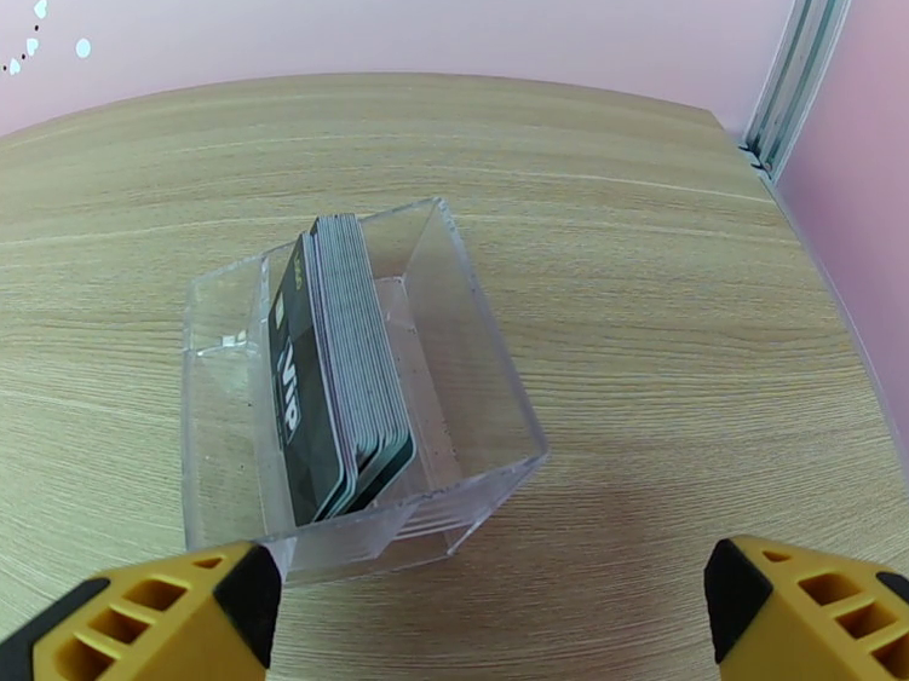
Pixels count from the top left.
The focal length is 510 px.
What left-right and up-down translation of the end effector aligns it with the credit cards seen at (350,358), leaving depth alone? I need it in millimetres.
=> 38 left, 18 up
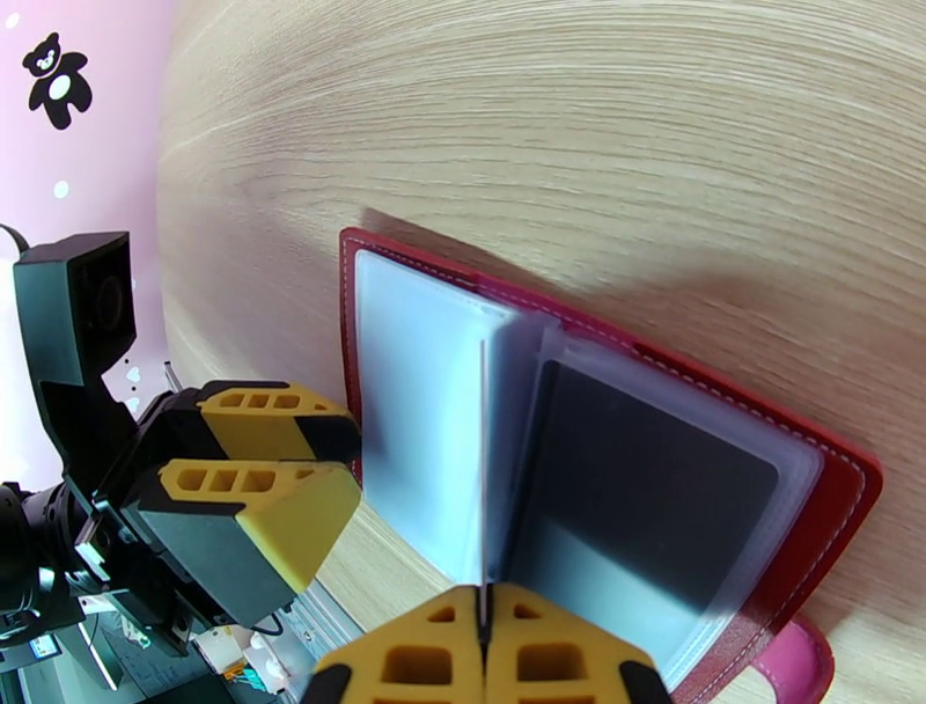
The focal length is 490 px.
What left-right and up-down translation of the end effector aligns it with the card holder seen at (852,481), leaving depth alone? I need it in millimetres.
=> 63 right, 37 up
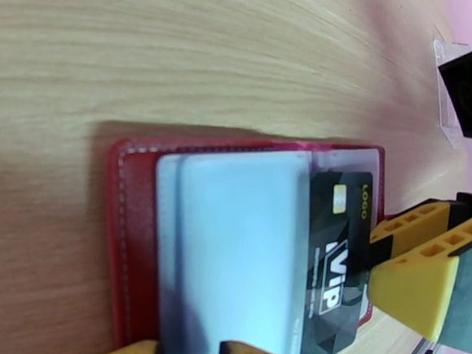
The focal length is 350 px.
What left-right and up-down translation of the end effector aligns it with the grey inner leaf seen at (238,256), leaving depth alone? I need it in millimetres.
=> 14 right, 19 up
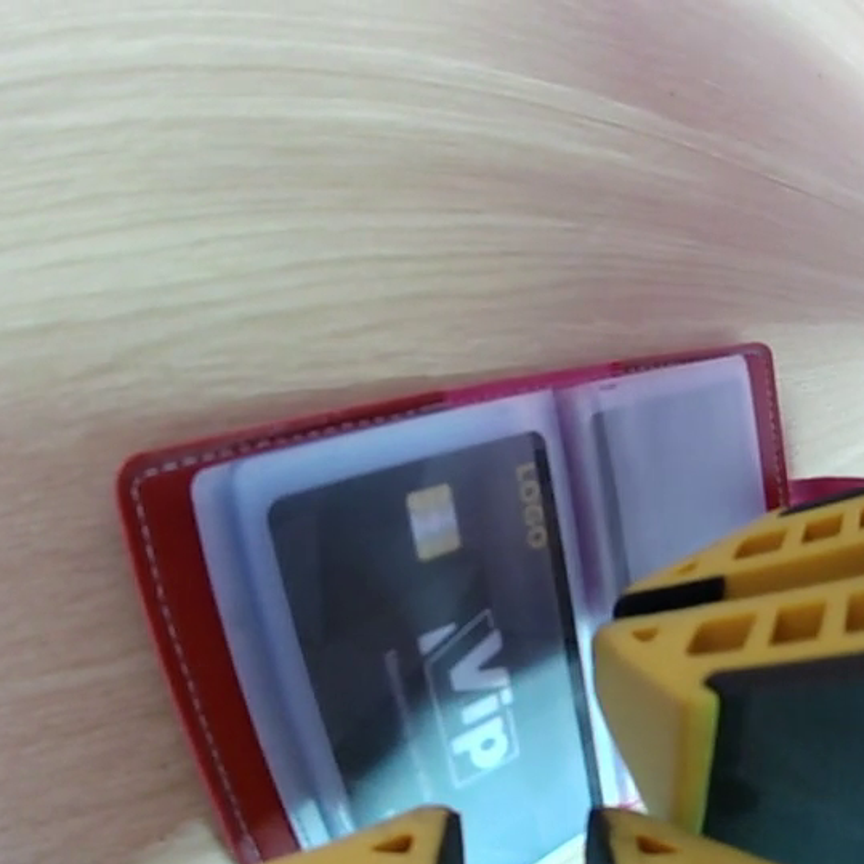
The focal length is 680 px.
What left-right and up-down translation of the end effector aligns it with the dark card seen at (411,641), leaving depth alone? I need it in millimetres.
=> 19 left, 14 up
